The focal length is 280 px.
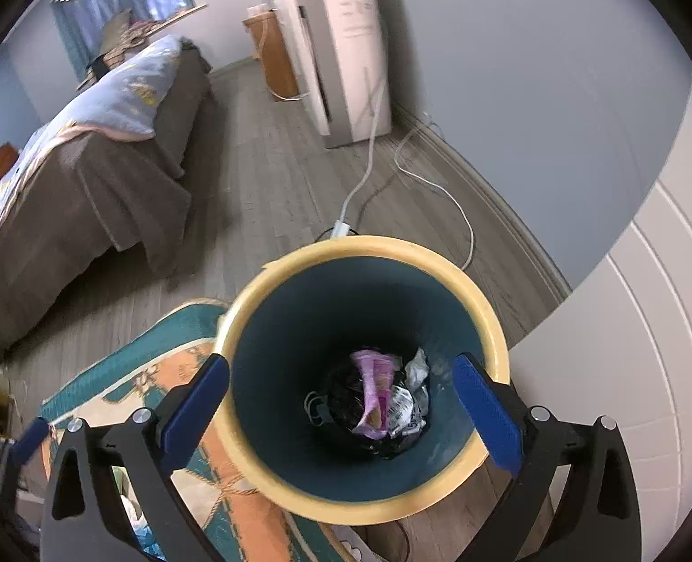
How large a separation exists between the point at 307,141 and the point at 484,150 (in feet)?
2.01

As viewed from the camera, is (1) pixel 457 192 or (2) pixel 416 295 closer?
(2) pixel 416 295

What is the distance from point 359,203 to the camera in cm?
67.8

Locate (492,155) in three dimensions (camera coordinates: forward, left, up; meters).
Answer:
(0.492, -0.314, 0.268)

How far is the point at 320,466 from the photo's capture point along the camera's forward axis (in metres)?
0.24

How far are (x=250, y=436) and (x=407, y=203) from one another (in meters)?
0.60

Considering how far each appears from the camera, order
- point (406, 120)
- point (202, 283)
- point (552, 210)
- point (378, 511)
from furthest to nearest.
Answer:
point (406, 120) > point (202, 283) > point (552, 210) > point (378, 511)

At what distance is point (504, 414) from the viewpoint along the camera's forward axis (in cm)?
6.7

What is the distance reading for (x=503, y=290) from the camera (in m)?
0.49

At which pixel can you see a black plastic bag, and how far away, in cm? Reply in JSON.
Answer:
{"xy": [345, 406], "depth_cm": 36.6}

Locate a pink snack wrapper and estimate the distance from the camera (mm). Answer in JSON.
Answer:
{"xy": [376, 392], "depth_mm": 338}

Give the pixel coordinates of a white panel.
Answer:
(615, 346)

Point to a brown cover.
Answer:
[73, 174]

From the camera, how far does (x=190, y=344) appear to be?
0.893 feet

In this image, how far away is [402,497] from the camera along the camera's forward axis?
0.514 feet

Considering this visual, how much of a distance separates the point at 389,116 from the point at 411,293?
72.6 centimetres

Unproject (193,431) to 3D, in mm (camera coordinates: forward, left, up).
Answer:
(71, 49, -49)

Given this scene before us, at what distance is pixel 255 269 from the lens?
2.037ft

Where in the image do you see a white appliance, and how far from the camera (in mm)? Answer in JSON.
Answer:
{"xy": [349, 53], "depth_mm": 573}

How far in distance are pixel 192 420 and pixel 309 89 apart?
2.782ft

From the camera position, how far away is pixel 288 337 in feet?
1.03

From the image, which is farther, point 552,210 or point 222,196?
point 222,196
